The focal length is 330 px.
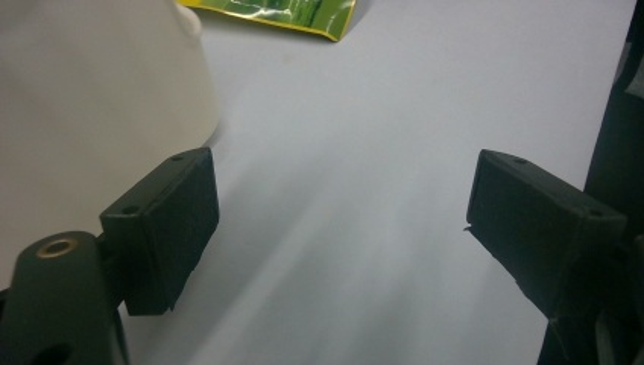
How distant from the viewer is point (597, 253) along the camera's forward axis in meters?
0.065

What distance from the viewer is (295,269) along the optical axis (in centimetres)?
12.9

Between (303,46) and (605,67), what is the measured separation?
0.182 meters

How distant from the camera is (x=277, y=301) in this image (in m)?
0.123

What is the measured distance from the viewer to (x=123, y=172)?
4.69 inches

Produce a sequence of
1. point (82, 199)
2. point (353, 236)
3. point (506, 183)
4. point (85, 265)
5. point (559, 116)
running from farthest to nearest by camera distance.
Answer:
point (559, 116) > point (353, 236) > point (82, 199) > point (506, 183) > point (85, 265)

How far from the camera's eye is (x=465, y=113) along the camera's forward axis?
0.176 meters

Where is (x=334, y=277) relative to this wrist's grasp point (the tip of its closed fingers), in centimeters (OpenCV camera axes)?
(0.0, 4.1, 2.0)

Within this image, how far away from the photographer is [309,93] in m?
0.184

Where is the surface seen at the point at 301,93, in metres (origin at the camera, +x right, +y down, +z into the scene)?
(-0.012, -0.050, 0.184)

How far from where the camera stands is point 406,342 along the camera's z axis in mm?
115

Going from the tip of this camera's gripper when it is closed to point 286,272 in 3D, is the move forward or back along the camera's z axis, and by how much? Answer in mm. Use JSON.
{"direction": "forward", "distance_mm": 21}

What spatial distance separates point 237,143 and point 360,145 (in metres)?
0.061

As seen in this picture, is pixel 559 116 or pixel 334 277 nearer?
pixel 334 277

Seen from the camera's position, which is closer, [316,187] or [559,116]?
[316,187]

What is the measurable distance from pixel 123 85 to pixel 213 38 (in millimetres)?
129

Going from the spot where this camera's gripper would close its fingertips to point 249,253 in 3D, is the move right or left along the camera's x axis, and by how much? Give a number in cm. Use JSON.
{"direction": "left", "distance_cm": 3.4}

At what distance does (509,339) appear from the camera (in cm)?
11.6

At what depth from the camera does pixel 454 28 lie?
21.7 centimetres

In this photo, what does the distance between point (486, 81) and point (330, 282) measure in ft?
0.482

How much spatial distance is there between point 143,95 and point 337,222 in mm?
87

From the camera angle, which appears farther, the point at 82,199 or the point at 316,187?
the point at 316,187

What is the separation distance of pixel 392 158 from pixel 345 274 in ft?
0.202

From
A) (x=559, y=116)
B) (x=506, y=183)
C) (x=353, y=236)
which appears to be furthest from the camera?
(x=559, y=116)

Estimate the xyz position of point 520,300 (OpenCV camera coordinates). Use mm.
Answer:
(75, 44, 124)

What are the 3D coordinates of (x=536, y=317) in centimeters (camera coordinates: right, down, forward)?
(7.9, 5.0, 12.1)

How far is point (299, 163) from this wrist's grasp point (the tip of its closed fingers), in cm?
5.3
